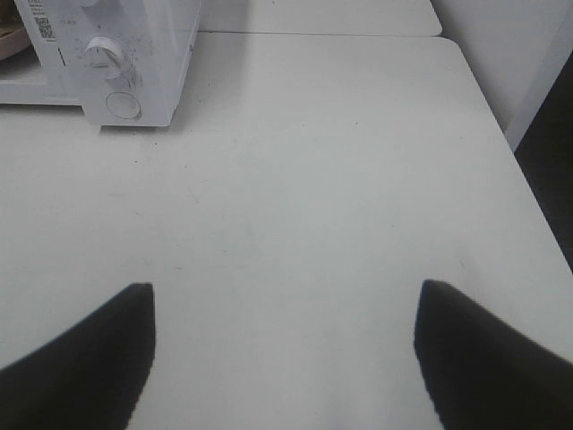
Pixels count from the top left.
the round button at column 124, row 107 grip opening: 36 millimeters
nearer of the round button at column 124, row 107 and the microwave at column 110, row 57: the microwave
dist the microwave at column 110, row 57 to the round button at column 124, row 107: 74 millimeters
